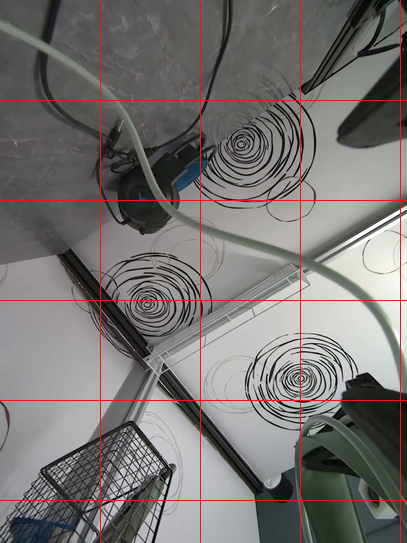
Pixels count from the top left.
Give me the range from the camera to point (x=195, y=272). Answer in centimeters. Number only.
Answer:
74.3
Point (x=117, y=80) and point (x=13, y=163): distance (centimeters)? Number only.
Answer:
12.6
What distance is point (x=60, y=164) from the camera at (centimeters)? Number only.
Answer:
30.6
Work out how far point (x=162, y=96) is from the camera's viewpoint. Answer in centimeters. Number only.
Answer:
30.0
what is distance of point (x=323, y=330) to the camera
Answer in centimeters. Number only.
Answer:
74.8
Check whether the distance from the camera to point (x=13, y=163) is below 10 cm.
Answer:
No
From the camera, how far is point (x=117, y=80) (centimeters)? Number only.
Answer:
23.8
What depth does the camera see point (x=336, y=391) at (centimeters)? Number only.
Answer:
78.4
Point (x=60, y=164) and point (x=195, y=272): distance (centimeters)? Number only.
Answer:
47.7
